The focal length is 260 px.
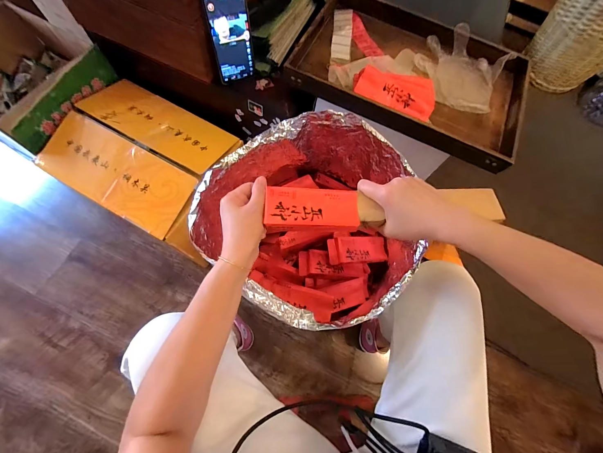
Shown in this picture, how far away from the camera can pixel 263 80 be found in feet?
1.919

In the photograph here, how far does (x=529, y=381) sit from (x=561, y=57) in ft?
4.754

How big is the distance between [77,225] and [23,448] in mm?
593

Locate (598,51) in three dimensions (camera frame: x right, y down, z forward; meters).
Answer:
(1.301, -0.765, 1.153)

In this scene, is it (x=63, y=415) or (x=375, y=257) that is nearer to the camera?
(x=375, y=257)

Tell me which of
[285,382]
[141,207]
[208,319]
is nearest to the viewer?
[208,319]

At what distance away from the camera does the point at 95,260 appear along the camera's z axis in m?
0.814

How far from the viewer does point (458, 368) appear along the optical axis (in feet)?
1.247

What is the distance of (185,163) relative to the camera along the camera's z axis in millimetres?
591

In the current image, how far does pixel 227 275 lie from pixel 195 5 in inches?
18.73

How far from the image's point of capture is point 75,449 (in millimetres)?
668

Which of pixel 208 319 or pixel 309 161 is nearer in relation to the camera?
pixel 208 319

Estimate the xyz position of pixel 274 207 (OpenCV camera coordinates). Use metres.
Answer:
(-0.035, -0.024, 0.336)

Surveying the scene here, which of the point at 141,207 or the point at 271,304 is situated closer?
the point at 271,304

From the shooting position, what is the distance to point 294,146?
1.703ft

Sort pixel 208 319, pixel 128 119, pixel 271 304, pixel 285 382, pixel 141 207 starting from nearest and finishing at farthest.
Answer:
1. pixel 208 319
2. pixel 271 304
3. pixel 141 207
4. pixel 128 119
5. pixel 285 382

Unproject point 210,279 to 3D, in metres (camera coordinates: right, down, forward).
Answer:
(-0.105, 0.062, 0.306)

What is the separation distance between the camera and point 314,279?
21.54 inches

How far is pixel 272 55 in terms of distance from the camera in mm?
577

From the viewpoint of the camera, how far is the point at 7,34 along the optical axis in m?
0.724

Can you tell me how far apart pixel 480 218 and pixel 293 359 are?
0.664 meters

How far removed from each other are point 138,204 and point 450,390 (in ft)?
2.167

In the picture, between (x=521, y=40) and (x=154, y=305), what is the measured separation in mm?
2207
